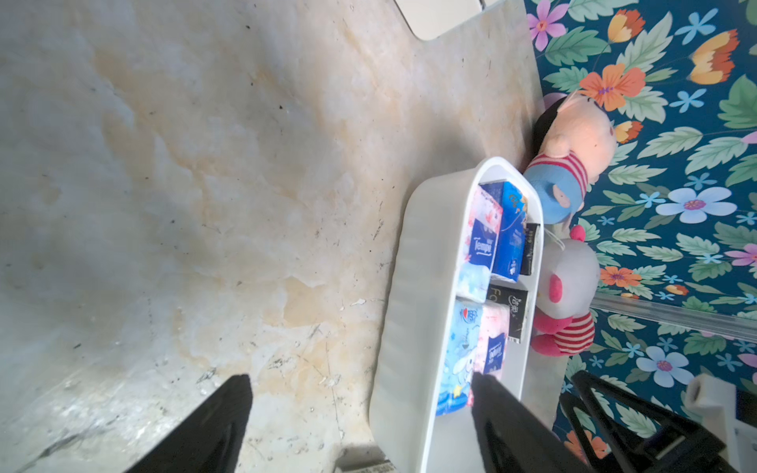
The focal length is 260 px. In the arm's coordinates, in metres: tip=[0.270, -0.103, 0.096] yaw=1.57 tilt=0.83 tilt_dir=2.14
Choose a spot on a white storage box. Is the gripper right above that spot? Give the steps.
White storage box: at (424, 442)
Spot straight below the gripper: (272, 322)
Gap right in the image ≈ 0.065 m
Gap up in the image ≈ -0.068 m
Image right, in the arm's axes = (cos(yaw), sin(yaw)) = (cos(1.57), sin(1.57)) = (0.001, 1.000)
Image up, in the arm's axes = (-sin(yaw), cos(yaw)) = (-1.000, 0.001)
Move = gap right * image right + gap up * image up = 0.065 * (0.001, 1.000) + (-0.068) * (-1.000, 0.001) = (0.068, 0.065) m
Goal = tip + move = (0.270, -0.103) + (0.068, 0.065) = (0.338, -0.038) m
Distance to move = sqrt(0.068^2 + 0.065^2) = 0.094 m
Lined up (within 0.02 m)? 0.094 >= 0.02, so no
